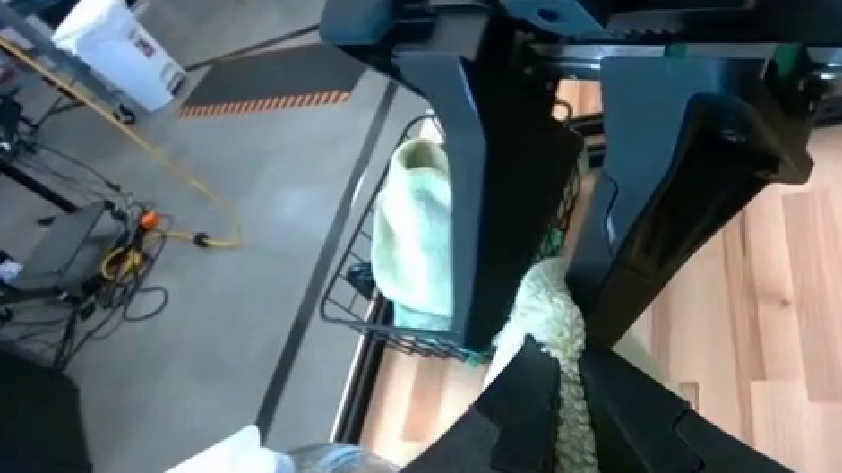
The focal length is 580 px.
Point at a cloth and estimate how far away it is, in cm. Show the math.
Pixel: (411, 255)
Edges: (409, 140), (413, 327)
Apparent span = √((413 - 409)² + (327 - 140)²) = 187 px
Real span ≈ 19.2 cm
Distance = focal length · real span / apparent span = 580 · 19.2 / 187 = 59.6 cm
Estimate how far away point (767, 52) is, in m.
0.11
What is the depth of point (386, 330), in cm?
61.5
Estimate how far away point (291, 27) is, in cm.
345.5
